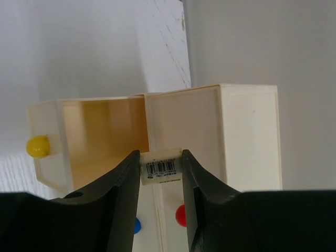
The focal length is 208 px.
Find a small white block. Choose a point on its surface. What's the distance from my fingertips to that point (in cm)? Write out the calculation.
Where the fingertips would meet: at (161, 154), depth ~ 14.9 cm
Small white block: at (160, 165), depth ~ 13.9 cm
Forward = object depth - fingertip depth = 13.9 - 14.9 = -1.0 cm
Right of the fingertips ~ 0.0 cm
Down from the fingertips ~ 0.6 cm
Distance = sqrt(forward**2 + right**2 + down**2) = sqrt((-1.0)**2 + 0.0**2 + 0.6**2) = 1.2 cm
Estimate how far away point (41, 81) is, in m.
0.275
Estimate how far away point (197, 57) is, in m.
0.554
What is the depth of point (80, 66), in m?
0.317
